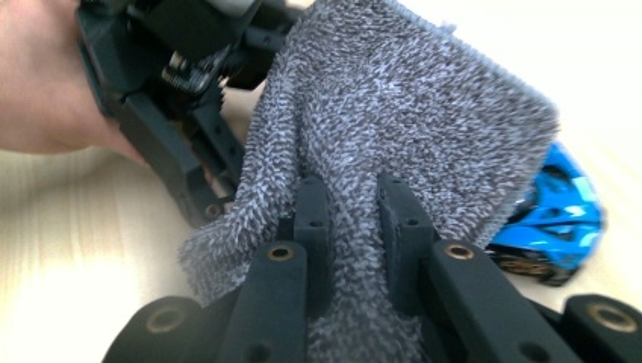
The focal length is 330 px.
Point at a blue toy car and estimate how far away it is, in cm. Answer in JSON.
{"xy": [542, 245], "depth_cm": 13.8}
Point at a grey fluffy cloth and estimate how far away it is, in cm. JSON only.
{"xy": [386, 100], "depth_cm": 10.2}
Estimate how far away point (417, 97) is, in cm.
10.1
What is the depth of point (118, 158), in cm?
21.2
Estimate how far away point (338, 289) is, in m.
0.078
